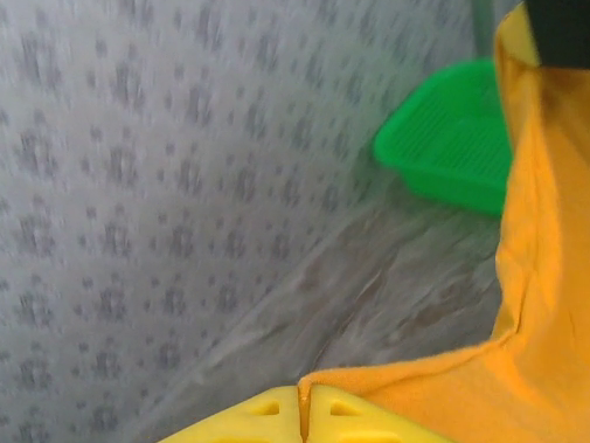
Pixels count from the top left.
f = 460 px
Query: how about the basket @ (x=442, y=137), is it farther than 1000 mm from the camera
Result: No
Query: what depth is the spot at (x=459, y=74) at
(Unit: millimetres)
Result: 767 mm
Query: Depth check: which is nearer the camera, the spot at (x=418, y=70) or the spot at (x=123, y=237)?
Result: The spot at (x=123, y=237)
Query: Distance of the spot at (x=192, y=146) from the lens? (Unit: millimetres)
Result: 564 mm
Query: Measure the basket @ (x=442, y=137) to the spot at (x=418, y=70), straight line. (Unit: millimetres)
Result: 120 mm
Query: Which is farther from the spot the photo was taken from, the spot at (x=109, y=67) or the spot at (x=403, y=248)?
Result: The spot at (x=403, y=248)
